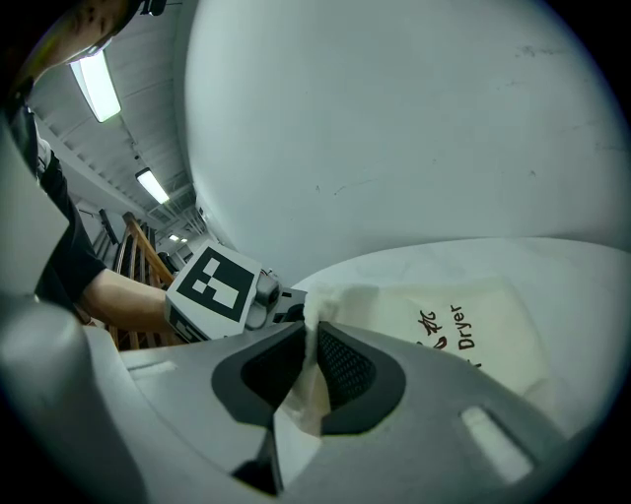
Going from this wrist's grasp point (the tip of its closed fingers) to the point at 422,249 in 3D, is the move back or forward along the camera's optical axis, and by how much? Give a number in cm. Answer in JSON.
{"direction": "forward", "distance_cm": 19.1}

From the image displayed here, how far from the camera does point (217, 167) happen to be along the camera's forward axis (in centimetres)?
92.3

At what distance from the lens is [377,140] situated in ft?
0.843

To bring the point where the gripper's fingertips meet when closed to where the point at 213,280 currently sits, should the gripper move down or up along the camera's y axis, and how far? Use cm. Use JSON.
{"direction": "up", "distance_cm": 2.7}

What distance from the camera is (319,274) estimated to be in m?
0.451

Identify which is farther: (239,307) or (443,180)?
(443,180)

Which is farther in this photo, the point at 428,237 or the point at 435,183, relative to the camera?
the point at 428,237

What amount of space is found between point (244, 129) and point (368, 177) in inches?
22.02

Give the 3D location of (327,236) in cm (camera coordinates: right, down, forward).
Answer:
(5.1, -5.1, 57.0)

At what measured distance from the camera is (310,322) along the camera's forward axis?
0.348ft

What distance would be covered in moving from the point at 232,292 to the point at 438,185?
14.61 inches

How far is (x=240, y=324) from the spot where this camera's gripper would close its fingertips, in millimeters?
56

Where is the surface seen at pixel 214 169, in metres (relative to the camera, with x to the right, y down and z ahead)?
(-0.815, -0.655, 1.001)

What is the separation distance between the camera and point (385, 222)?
0.368 m

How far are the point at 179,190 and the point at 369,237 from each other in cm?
372.5

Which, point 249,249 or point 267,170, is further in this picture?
point 249,249

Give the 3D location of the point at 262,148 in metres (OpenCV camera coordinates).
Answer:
(-0.200, -0.395, 0.496)

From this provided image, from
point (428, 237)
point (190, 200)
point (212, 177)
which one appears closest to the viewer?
point (428, 237)

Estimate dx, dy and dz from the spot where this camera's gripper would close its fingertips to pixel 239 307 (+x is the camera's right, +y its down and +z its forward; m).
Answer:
(-0.058, -0.003, 0.010)

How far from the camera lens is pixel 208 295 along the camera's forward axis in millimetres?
104

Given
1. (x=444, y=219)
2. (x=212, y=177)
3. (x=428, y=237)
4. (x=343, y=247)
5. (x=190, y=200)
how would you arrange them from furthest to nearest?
1. (x=190, y=200)
2. (x=212, y=177)
3. (x=343, y=247)
4. (x=428, y=237)
5. (x=444, y=219)

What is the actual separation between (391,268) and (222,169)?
1177 millimetres

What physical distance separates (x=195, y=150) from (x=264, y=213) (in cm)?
118.4

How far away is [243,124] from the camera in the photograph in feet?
1.550

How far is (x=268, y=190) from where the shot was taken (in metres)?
0.654

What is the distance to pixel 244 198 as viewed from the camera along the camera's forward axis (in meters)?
0.918

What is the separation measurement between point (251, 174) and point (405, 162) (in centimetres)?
67.7
